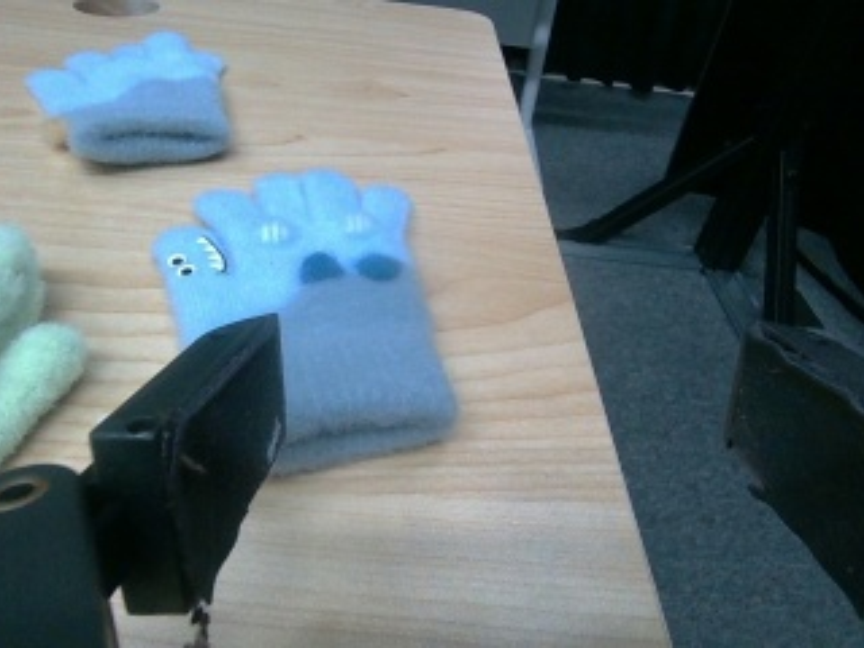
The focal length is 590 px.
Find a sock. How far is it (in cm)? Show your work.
Position in the image: (136, 95)
Opposite edges: (44, 109), (218, 93)
Size in pixels = sqrt((218 - 44)^2 + (109 - 93)^2) = 175 px
True size: about 7.6 cm
Distance = focal length * true size / size in pixels = 590 * 7.6 / 175 = 25.6 cm
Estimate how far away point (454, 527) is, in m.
0.135
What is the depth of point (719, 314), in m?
1.227
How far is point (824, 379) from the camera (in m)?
0.073
